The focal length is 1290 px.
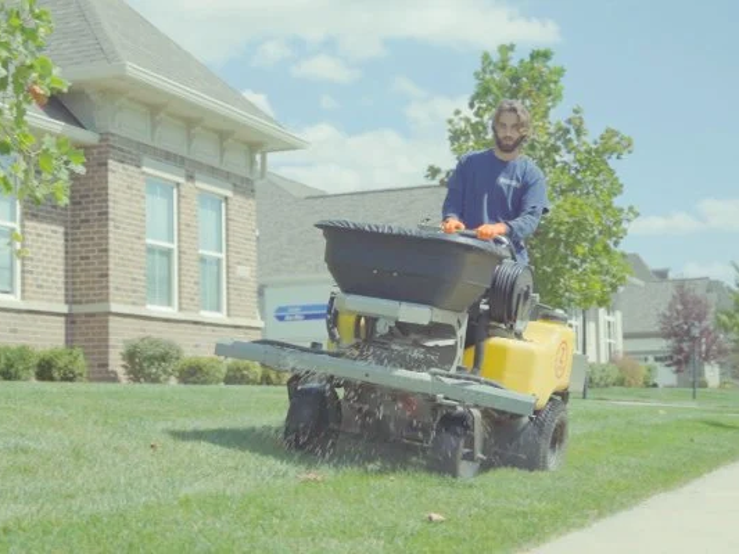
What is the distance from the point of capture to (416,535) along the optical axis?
5.77 m

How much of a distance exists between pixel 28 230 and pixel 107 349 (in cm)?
199

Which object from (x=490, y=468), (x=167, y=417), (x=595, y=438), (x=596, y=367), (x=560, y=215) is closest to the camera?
(x=490, y=468)

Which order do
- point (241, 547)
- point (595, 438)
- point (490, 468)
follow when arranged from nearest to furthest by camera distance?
point (241, 547) → point (490, 468) → point (595, 438)

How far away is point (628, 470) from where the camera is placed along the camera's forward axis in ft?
30.9

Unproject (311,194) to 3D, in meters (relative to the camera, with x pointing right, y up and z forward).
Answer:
(-2.01, 2.85, 44.47)

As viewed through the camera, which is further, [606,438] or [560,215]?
[560,215]

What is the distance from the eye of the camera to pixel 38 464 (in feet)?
22.5

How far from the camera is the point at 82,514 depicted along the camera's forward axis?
555cm

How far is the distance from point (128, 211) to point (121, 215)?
7.8 inches

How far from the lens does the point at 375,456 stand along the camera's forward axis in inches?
327

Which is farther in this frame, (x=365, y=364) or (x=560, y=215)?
(x=560, y=215)

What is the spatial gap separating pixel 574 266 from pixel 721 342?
34651 mm

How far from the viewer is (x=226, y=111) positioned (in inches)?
781

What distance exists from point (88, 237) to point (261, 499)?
12.3m

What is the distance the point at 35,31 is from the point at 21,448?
281cm

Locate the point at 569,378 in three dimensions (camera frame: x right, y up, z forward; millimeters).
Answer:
(1381, -705, 8936)

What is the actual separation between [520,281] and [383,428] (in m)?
1.30

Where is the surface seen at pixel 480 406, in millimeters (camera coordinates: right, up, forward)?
(633, -740, 7358)

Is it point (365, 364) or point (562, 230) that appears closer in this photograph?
point (365, 364)

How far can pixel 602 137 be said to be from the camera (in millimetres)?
26162

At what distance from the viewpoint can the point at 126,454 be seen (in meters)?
7.47

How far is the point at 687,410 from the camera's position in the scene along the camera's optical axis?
962 inches
